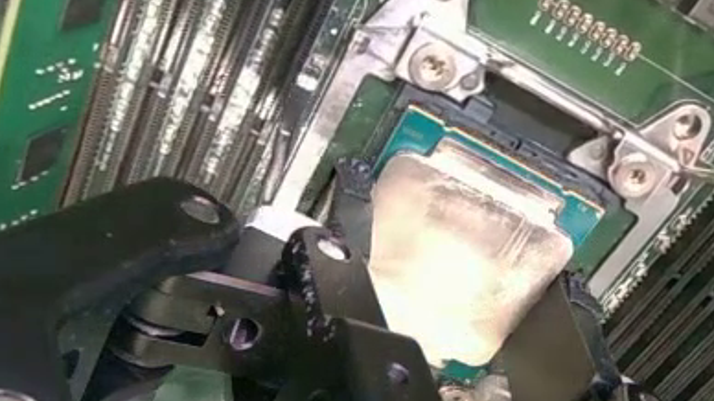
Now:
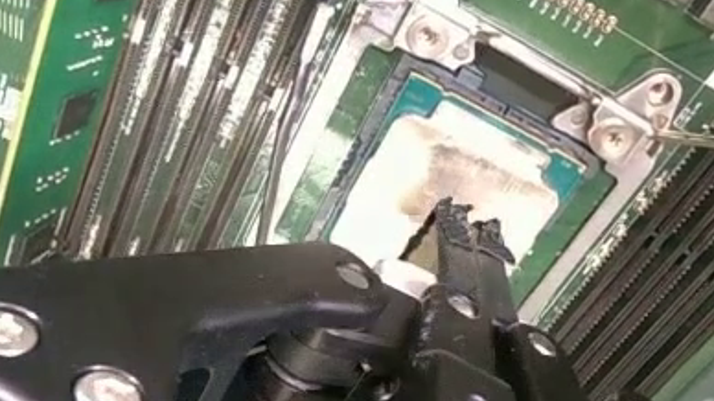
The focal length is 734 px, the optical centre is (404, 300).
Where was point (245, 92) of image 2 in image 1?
[231, 126]
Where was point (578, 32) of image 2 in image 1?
[598, 60]
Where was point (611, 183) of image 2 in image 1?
[632, 220]
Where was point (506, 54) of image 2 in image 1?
[519, 84]
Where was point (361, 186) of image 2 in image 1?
hidden
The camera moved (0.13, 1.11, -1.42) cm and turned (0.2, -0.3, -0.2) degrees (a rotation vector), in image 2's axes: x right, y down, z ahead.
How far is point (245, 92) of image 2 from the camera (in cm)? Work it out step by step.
Match in image 1: (231, 126)
Lens distortion: small
Without the rotation = (231, 126) rotated by (-0.2, 0.3, 0.2) degrees = (236, 128)
Shift in y = 128 − 92 = 36 px
Pixels from centre = 128 − 300 = -172 px
Depth = (focal length × move down − pixels from centre × move ahead) / shift = (734 × 1.11 − (-172) × (-1.42)) / 36 = (814.74 − 244.24) / 36 = 570.5 / 36 = 15.8 cm
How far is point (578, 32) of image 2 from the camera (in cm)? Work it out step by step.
Match in image 1: (598, 60)
Lens distortion: small
Without the rotation = (598, 60) rotated by (-0.2, 0.3, 0.2) degrees = (603, 63)
Shift in y = 63 − 32 = 31 px
Pixels from centre = 63 − 300 = -237 px
Depth = (focal length × move down − pixels from centre × move ahead) / shift = (734 × 1.11 − (-237) × (-1.42)) / 31 = (814.74 − 336.54) / 31 = 478.2 / 31 = 15.4 cm
